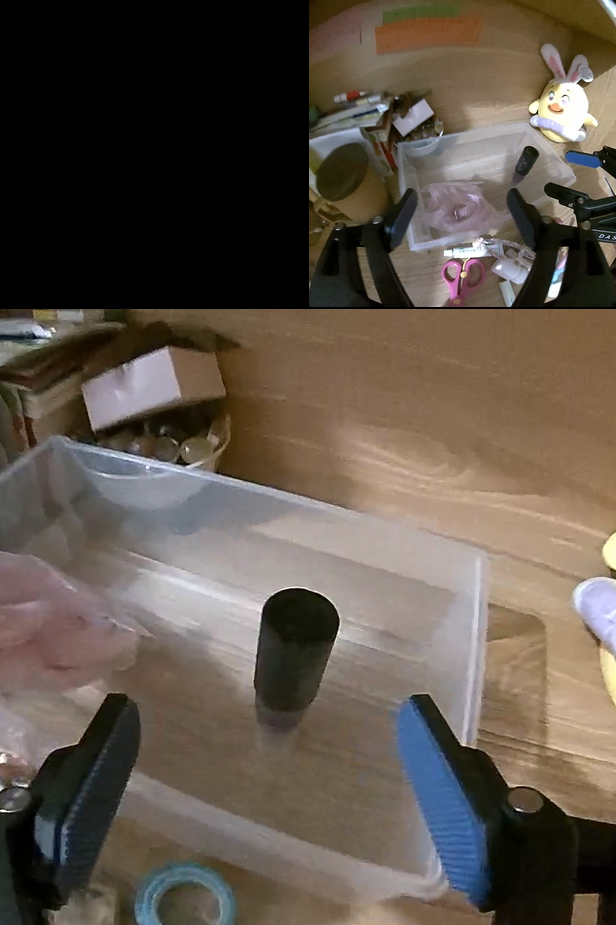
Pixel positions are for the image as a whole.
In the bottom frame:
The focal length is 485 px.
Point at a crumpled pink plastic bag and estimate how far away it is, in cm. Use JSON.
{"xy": [40, 614], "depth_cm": 17.9}
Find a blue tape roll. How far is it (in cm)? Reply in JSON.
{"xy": [185, 906], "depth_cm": 16.4}
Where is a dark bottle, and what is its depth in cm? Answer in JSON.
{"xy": [295, 652], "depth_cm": 15.4}
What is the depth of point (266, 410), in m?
0.333
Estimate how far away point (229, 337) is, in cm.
30.4
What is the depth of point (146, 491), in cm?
26.6
